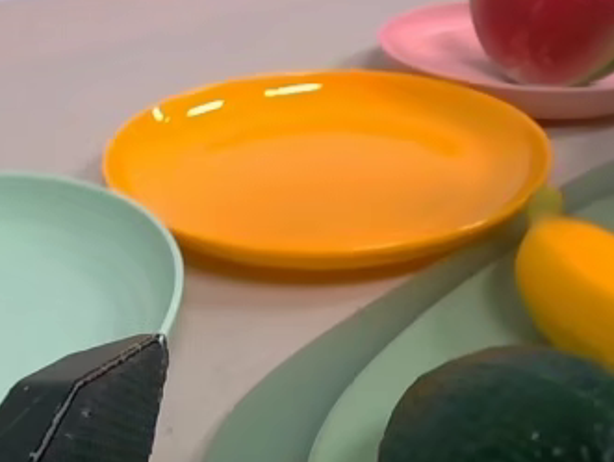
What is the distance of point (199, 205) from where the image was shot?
0.958 ft

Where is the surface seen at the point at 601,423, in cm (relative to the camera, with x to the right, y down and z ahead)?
(4.5, 3.0, 10.8)

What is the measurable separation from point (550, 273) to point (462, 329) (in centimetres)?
3.0

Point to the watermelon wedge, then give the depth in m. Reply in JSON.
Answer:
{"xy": [557, 25], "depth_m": 0.370}

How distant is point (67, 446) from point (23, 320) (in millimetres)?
183

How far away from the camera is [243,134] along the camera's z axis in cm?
35.5

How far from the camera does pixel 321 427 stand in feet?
0.58

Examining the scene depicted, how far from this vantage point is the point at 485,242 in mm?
254

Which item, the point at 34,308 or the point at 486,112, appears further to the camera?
the point at 486,112

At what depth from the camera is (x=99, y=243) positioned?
25.8 cm

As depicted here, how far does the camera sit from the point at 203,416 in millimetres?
191

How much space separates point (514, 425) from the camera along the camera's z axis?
0.366 feet

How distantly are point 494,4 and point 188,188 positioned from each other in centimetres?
19.9

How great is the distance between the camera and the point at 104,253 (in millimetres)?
254

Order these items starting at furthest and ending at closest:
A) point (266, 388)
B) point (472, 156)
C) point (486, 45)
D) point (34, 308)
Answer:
1. point (486, 45)
2. point (472, 156)
3. point (34, 308)
4. point (266, 388)

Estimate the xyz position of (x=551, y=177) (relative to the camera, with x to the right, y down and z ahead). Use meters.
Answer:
(0.106, -0.023, 0.313)

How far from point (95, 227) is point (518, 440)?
189 mm

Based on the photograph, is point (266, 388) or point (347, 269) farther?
point (347, 269)
